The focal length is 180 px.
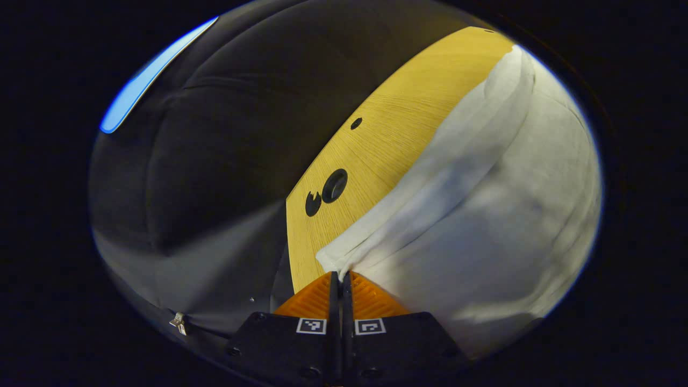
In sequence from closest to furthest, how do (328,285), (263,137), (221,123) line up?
(328,285) → (221,123) → (263,137)

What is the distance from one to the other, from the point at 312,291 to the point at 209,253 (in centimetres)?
35.4

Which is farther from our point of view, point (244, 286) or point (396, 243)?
point (244, 286)

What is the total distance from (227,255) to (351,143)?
37.9 centimetres

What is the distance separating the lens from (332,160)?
0.27 m

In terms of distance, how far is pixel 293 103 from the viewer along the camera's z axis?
0.727 ft

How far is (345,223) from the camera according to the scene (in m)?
0.18

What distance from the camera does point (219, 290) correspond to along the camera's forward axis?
27.5 centimetres

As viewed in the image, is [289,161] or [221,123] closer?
[221,123]

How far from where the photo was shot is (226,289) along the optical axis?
11.22 inches

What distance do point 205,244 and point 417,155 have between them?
445 millimetres

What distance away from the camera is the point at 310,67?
0.603 feet

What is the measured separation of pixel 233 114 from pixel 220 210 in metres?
0.22

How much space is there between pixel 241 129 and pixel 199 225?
24.9 cm

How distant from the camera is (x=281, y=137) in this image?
0.26m

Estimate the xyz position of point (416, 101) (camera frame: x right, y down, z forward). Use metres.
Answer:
(0.093, -0.138, 0.175)

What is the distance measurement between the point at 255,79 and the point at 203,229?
349mm

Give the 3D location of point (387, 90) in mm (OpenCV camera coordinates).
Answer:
(76, -213, 243)

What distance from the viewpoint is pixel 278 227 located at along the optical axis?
381 millimetres

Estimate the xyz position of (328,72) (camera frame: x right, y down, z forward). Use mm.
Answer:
(-25, -221, 203)

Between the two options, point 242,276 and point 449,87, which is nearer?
point 449,87

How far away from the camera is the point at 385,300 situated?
0.09 m

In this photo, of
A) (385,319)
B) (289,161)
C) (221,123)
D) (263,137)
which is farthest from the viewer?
(289,161)
